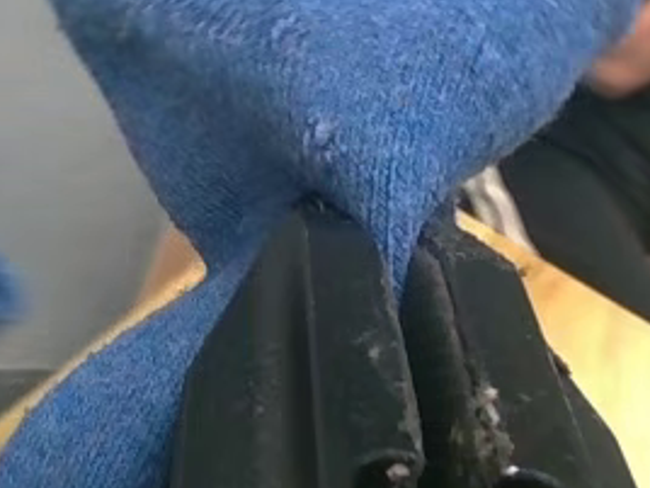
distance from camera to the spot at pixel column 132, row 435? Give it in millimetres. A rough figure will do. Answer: 81
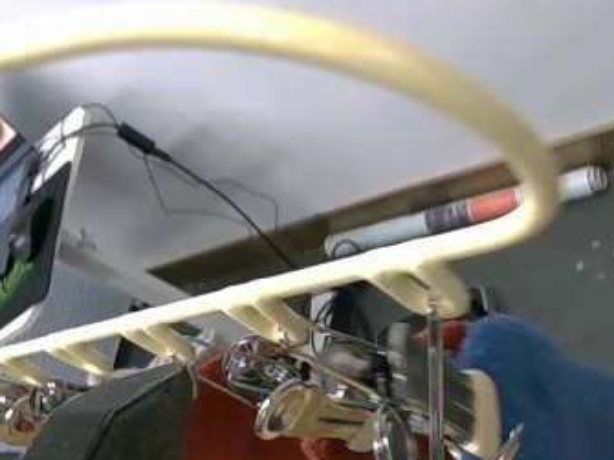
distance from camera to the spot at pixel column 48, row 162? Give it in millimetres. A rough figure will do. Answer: 1184
